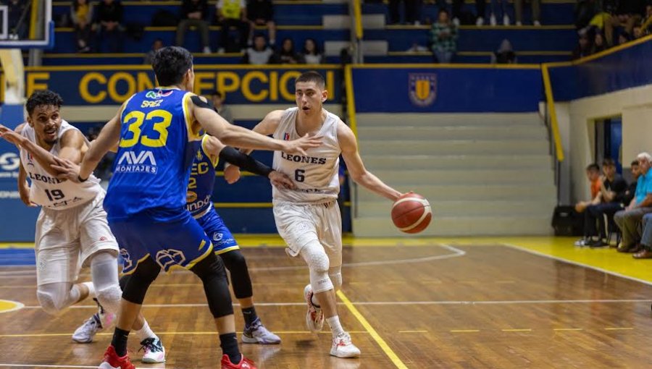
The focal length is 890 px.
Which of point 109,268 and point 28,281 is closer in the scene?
point 109,268

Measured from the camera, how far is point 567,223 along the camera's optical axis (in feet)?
57.3

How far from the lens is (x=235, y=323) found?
764 cm

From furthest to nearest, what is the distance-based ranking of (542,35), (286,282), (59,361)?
(542,35)
(286,282)
(59,361)

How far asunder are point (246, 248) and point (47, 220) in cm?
891

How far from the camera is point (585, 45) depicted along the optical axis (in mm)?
18891

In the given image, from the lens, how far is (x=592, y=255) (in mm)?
13805

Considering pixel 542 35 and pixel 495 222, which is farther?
pixel 542 35

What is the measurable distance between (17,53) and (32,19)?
333cm

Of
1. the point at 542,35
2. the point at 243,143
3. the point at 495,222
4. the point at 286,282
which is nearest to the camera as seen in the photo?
the point at 243,143

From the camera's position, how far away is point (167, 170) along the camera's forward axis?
5.03m

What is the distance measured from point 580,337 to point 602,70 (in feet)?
39.0

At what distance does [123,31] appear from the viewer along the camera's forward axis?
20234mm

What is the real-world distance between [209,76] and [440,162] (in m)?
5.11

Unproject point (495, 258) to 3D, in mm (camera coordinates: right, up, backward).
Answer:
(2510, -1102, -13266)

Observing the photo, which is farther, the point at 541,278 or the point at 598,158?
the point at 598,158

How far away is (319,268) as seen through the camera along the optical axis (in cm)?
626

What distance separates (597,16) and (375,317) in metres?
13.8

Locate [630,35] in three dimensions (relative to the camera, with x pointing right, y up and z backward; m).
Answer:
(5.92, 2.91, -17.38)

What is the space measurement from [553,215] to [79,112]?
9854mm

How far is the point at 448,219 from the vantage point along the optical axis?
17562 mm

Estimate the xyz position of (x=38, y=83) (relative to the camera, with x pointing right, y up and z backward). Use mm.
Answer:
(-5884, 2070, -18312)

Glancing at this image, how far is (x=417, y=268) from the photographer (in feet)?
39.1
